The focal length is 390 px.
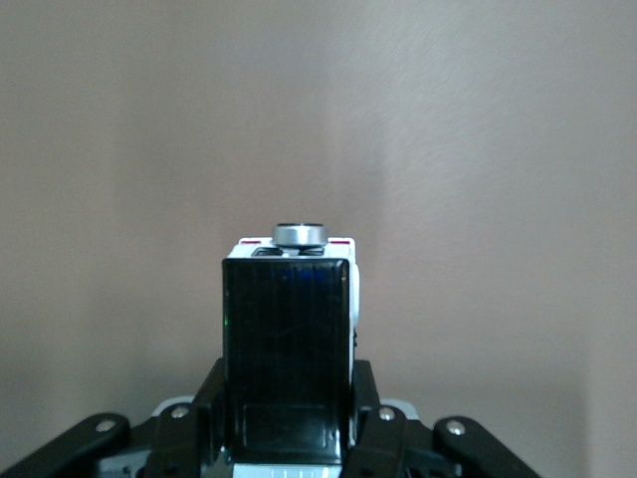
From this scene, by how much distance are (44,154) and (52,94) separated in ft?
0.120

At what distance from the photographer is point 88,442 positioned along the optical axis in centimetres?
10.1

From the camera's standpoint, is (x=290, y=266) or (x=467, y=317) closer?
(x=290, y=266)

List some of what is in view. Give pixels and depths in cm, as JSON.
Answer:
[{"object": "jeep", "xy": [289, 338], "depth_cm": 12.7}]

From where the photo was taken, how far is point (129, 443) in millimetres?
109

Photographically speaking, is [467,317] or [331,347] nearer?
[331,347]

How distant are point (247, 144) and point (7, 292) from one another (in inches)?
6.81

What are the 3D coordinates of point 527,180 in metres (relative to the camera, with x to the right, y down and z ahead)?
(0.115, -0.033, 0.214)

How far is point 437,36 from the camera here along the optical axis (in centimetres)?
21.4

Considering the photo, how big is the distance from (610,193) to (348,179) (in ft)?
0.476

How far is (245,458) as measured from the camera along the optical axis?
126mm

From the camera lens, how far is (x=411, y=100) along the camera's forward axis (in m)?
0.216

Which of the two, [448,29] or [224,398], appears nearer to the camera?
[224,398]

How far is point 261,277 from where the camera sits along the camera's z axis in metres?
0.127

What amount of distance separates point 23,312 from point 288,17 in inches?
9.33

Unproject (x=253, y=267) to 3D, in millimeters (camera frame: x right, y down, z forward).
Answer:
(-22, 9, 127)

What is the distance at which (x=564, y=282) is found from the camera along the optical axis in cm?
21.4

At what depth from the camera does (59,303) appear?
23.1 centimetres
